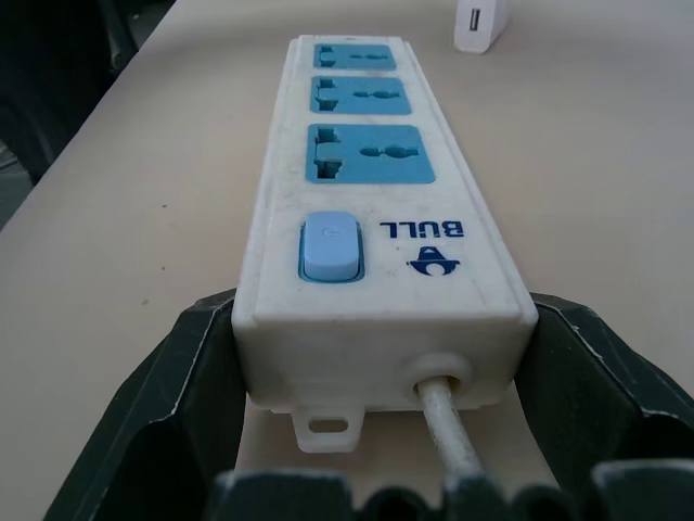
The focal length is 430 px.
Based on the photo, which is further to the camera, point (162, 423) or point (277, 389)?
point (277, 389)

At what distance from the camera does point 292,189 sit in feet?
0.340

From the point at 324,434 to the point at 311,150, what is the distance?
0.073m

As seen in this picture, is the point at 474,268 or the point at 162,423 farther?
the point at 474,268

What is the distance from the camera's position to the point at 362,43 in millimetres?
191

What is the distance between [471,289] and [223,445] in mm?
51

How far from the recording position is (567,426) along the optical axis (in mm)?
71

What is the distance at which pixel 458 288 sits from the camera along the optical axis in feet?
0.261

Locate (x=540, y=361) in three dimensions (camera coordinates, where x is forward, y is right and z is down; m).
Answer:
(0.078, 0.037, 0.019)

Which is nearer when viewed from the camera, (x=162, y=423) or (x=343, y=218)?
(x=162, y=423)

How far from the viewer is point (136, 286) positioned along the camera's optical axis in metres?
0.133

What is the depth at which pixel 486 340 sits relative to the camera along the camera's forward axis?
0.257 feet

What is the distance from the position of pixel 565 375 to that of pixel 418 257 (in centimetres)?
3.3

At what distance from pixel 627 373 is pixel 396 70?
0.140m

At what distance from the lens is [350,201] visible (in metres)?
0.100

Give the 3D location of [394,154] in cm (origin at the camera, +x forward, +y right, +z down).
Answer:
(12.4, 1.5, -3.0)

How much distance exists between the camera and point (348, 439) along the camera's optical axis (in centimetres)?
9.4

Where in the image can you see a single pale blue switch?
(331, 248)
